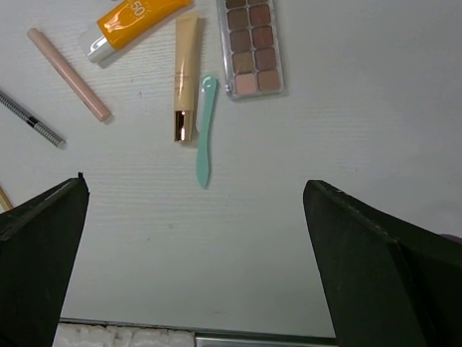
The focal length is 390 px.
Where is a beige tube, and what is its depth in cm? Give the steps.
Pixel: (187, 57)
Edge pixels: (184, 142), (188, 13)
Size in pixels = sqrt((188 - 184)^2 + (142 - 13)^2) = 129 px
Actual size ≈ 12.6 cm
Depth = focal length * actual size / size in pixels = 390 * 12.6 / 129 = 38.1 cm
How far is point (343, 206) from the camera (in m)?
0.11
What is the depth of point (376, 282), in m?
0.09
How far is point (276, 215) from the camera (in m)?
0.35
